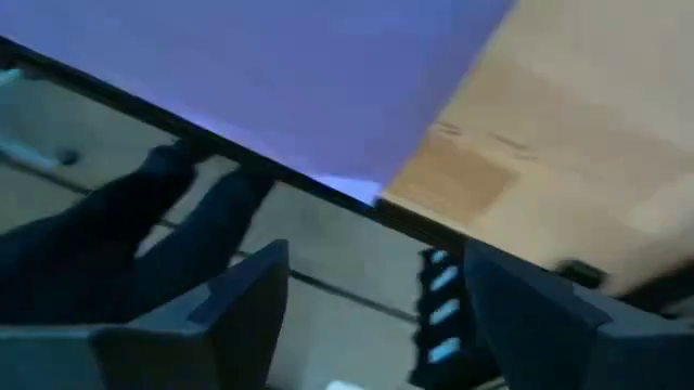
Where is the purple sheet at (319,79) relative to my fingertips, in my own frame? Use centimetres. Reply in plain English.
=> 2.4 centimeters to the left, 4.9 centimeters up and 7.9 centimeters forward.
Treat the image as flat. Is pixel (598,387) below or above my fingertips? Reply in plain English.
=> Pixel (598,387) appears below the fingertips in the image.
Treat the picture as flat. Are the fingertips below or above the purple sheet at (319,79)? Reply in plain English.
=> The fingertips appear below the purple sheet at (319,79) in the picture.
